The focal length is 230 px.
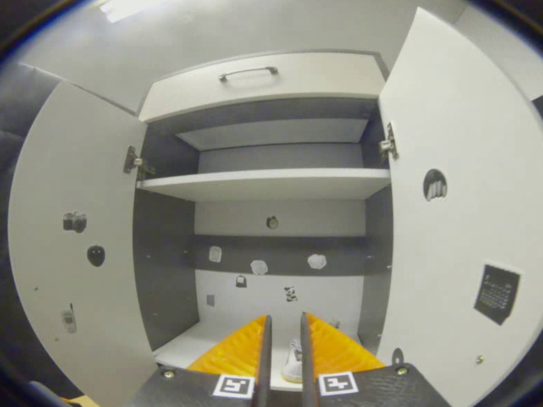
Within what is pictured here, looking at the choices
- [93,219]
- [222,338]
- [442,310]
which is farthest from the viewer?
[222,338]

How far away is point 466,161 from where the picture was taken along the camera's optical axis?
0.125 m

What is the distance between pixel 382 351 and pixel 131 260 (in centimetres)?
50.4

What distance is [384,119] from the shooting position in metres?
0.324

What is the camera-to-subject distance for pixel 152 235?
0.456 m

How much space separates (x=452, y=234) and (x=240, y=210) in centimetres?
54.0

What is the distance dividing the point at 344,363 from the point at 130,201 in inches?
17.75

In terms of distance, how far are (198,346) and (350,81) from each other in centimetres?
76.0

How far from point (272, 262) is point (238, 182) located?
1.001 feet

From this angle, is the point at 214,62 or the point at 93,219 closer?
the point at 93,219

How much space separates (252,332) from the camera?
110 mm

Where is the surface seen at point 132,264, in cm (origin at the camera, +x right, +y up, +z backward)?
(-28.4, -13.2, -37.0)

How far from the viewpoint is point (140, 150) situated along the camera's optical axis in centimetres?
40.6

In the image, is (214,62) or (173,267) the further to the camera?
(173,267)

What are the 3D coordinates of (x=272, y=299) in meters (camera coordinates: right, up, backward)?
(-0.001, -0.306, -0.571)

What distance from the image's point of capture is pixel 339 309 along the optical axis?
0.534 m

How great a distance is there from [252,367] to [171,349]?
51.2cm

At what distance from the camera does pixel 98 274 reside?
10.89 inches

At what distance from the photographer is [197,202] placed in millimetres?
657

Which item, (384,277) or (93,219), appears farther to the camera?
(384,277)

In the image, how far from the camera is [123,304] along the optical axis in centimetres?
31.7

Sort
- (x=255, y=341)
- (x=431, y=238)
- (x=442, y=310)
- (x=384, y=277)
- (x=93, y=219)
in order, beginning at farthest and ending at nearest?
1. (x=384, y=277)
2. (x=93, y=219)
3. (x=431, y=238)
4. (x=442, y=310)
5. (x=255, y=341)

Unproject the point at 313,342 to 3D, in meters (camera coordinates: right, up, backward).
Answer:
(0.022, -0.084, -0.096)
